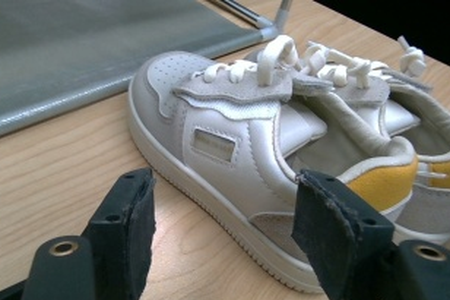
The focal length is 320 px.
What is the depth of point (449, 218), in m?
0.153
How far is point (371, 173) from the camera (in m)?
0.108
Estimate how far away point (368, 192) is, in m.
0.112
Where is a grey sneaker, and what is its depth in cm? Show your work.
Location: (243, 122)
Edges: (206, 210), (324, 80)
Size in pixels = √((324 − 206)² + (210 − 80)²) = 176 px
Actual size ≈ 8.1 cm
Depth = focal length × actual size ÷ size in pixels = 320 × 8.1 ÷ 176 = 14.7 cm
